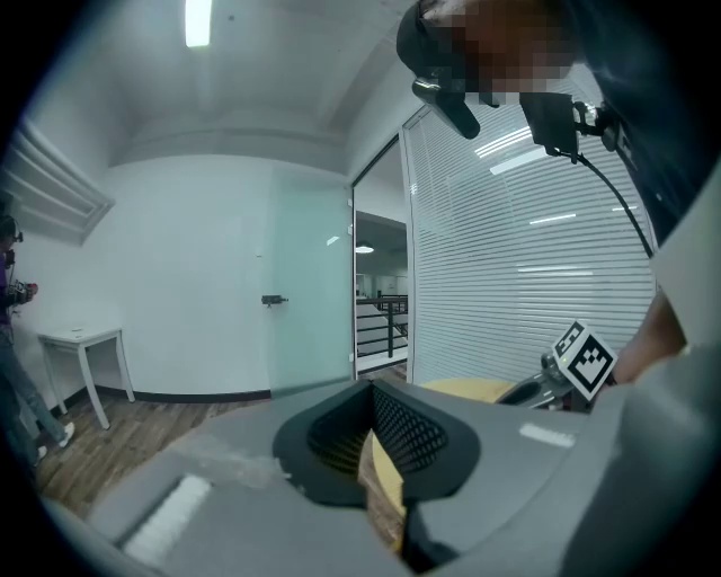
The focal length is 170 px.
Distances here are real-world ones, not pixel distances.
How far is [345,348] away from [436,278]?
1.23 metres

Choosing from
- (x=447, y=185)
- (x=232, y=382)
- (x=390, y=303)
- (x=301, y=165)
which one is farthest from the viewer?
(x=390, y=303)

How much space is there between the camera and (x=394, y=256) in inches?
101.04

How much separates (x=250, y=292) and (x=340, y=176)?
5.080 ft

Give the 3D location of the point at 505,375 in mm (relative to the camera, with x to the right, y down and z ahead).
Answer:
(587, 358, 548)

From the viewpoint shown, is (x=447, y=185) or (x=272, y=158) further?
(x=272, y=158)

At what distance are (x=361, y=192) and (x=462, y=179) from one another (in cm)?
150.0

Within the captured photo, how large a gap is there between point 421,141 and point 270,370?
2164mm

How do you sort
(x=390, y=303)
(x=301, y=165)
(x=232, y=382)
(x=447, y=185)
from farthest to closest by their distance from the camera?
(x=390, y=303) > (x=301, y=165) > (x=232, y=382) > (x=447, y=185)

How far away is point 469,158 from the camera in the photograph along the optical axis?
0.65m

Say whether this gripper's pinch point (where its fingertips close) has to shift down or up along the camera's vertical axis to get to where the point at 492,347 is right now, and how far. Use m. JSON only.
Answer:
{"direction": "down", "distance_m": 0.192}

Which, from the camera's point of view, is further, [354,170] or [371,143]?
[354,170]

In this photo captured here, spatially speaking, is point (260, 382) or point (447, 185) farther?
point (260, 382)

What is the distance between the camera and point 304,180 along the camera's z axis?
1.53 m

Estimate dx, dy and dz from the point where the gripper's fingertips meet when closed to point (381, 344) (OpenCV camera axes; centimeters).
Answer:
(22.3, 70.8, 222.0)

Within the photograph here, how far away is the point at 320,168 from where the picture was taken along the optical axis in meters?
1.61

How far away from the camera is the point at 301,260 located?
59.83 inches

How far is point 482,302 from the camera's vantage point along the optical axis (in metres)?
0.66

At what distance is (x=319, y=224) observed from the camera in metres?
1.60

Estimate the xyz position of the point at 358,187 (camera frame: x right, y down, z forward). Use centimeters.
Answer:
(-7.5, -125.3, 188.5)

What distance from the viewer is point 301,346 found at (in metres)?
1.50

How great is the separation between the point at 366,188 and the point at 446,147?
140.4 cm

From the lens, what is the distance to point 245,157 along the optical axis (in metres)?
1.25

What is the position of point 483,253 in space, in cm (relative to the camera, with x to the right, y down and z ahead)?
(52.3, -16.5, 65.3)

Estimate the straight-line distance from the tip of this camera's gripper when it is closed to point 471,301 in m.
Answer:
0.77

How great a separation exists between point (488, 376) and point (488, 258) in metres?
0.52

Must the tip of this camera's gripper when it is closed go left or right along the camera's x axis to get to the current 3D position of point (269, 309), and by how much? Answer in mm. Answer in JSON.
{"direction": "left", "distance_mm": 844}
